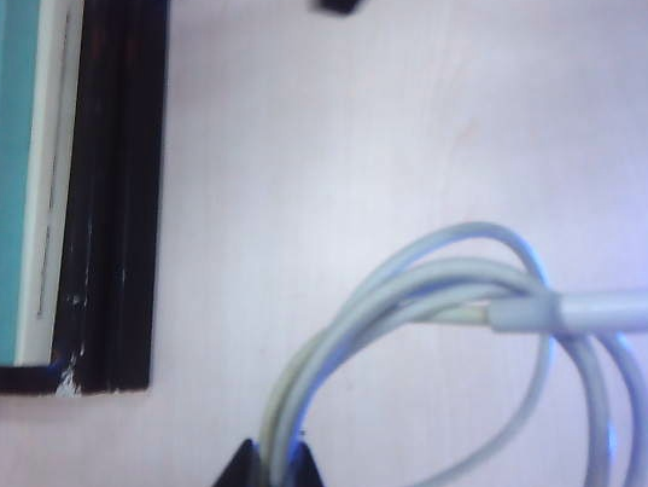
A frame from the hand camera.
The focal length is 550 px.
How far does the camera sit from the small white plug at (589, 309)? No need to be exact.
0.09 m.

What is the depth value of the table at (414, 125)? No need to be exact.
0.32 m.

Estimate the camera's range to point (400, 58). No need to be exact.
0.33 m.

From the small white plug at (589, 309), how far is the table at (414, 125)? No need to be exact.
0.24 m.

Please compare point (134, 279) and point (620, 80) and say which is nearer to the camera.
Point (620, 80).

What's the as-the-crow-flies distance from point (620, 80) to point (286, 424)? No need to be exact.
0.27 m.

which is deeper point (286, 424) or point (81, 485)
Point (81, 485).

